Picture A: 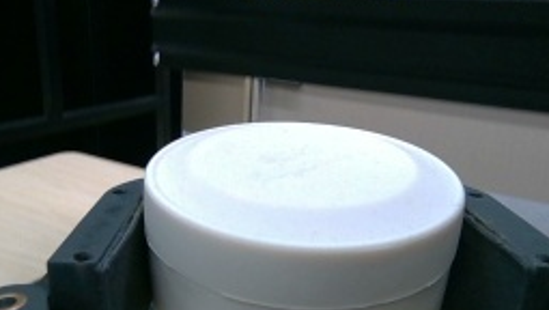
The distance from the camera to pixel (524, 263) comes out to 7 centimeters.
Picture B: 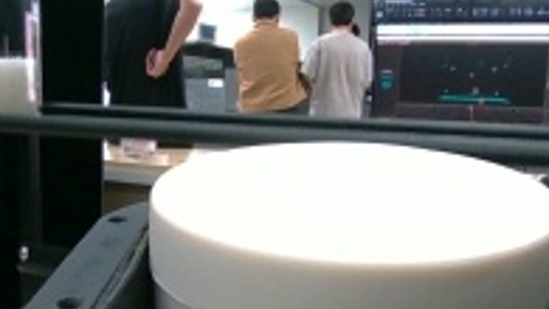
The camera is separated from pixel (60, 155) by 138 centimeters.
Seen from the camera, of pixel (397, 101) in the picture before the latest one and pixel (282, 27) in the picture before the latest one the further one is pixel (397, 101) in the picture before the latest one.
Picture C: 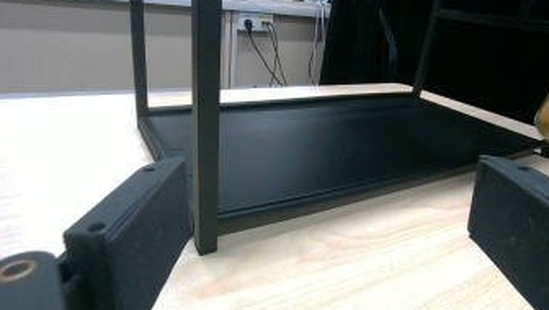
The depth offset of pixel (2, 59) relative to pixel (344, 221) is 94 centimeters.
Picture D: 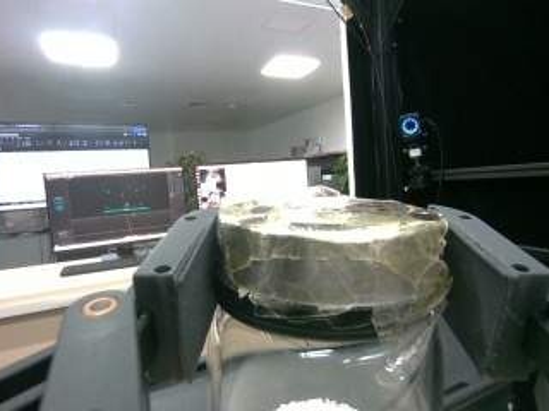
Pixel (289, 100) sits 534 centimeters from the camera.
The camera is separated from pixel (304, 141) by 564 centimeters.
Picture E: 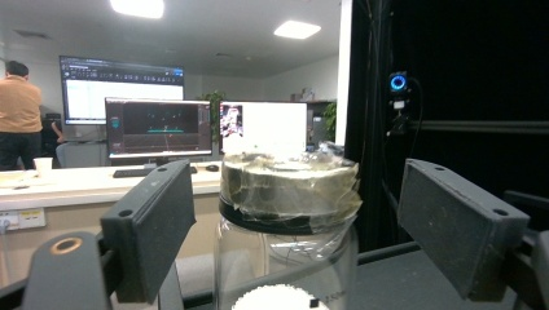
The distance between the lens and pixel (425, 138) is 107 centimeters.
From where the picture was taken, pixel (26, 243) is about 107 centimeters away.
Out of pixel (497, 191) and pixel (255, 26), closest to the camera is pixel (497, 191).
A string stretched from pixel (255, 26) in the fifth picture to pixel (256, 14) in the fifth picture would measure 33 centimeters.
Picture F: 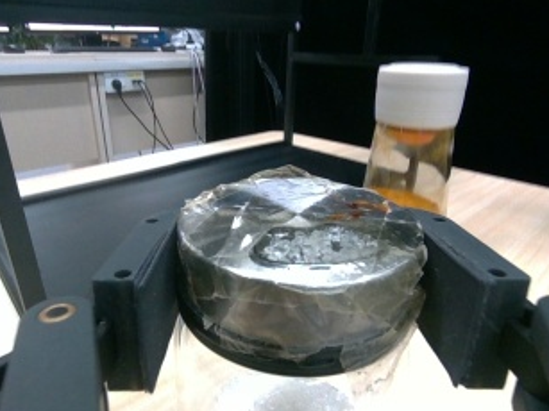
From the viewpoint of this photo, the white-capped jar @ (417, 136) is 23 centimeters away.
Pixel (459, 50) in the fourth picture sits 103 centimeters from the camera.
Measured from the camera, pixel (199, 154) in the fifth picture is 173 centimeters away.
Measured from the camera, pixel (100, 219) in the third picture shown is 7 centimeters away.
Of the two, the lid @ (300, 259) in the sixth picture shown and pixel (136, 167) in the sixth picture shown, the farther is pixel (136, 167) in the sixth picture shown.
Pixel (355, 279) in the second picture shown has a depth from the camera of 6 centimeters.
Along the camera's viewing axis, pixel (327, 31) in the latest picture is 119 centimeters out.
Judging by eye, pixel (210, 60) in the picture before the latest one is 512 centimeters from the camera.
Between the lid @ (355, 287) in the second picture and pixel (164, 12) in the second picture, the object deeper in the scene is pixel (164, 12) in the second picture.
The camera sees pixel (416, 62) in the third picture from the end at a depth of 117 centimeters.
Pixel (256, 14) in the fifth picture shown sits 366 centimeters from the camera.
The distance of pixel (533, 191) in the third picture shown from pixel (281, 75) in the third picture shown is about 181 centimeters.
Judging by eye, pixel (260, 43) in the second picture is 367 centimeters from the camera.
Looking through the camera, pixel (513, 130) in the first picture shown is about 139 centimeters away.
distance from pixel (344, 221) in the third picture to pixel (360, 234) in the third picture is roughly 2 centimeters
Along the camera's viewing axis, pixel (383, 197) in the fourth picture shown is 124 centimeters out.
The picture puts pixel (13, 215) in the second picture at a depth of 143 centimeters.
